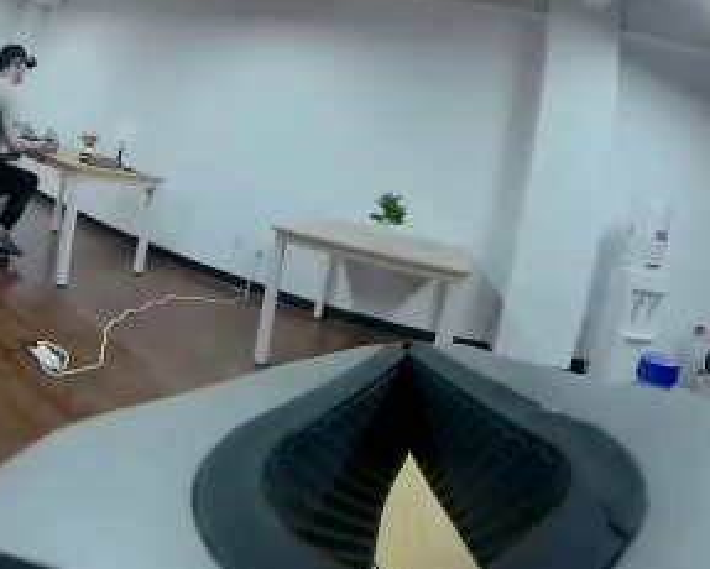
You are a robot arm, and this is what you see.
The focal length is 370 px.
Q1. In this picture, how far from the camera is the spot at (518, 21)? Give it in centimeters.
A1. 208.1

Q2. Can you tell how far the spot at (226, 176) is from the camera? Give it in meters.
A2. 2.997

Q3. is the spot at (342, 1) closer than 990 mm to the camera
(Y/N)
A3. N.

